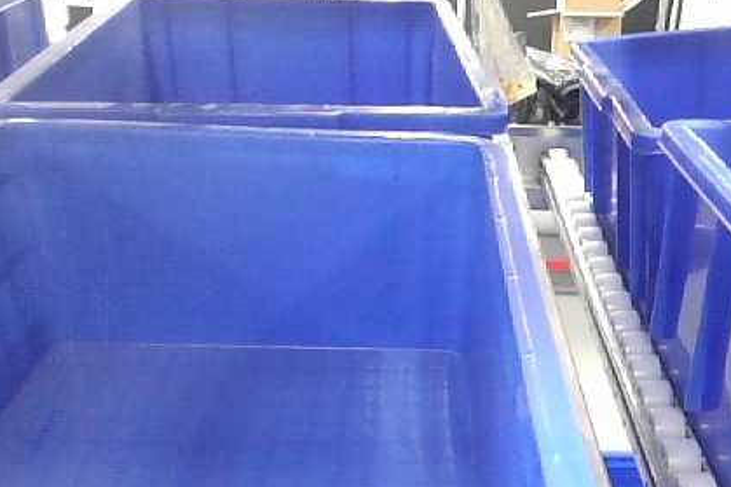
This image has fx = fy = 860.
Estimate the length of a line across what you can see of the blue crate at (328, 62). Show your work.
Actual span ≈ 35.2 cm
Edges: (46, 51), (482, 68)
Span in the image = √((482 - 46)² + (68 - 51)²) = 436 px
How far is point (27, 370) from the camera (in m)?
0.571
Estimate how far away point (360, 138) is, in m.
0.548
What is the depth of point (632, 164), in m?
0.661
